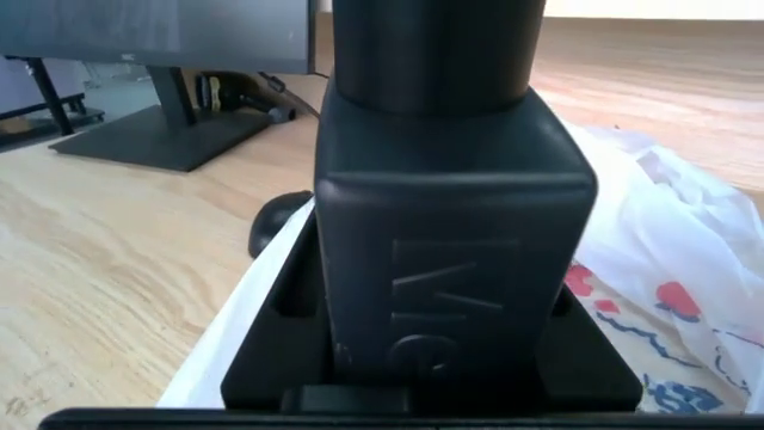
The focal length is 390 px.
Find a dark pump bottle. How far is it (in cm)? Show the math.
Position in the image: (457, 180)
Edge pixels: (315, 192), (595, 192)
Apparent size = 595 − 315 = 280 px
Actual size ≈ 3.6 cm
Distance from the camera = focal length × actual size ÷ apparent size = 390 × 3.6 ÷ 280 = 5.0 cm
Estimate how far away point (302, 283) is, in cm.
8.9
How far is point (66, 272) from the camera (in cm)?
30.7
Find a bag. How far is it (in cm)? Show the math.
Position in the image: (672, 245)
Edge pixels: (633, 302), (734, 189)
Apparent size = √((734 − 633)² + (302 − 189)²) = 152 px
Actual size ≈ 9.5 cm
Distance from the camera = focal length × actual size ÷ apparent size = 390 × 9.5 ÷ 152 = 24.4 cm
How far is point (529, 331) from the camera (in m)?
0.065
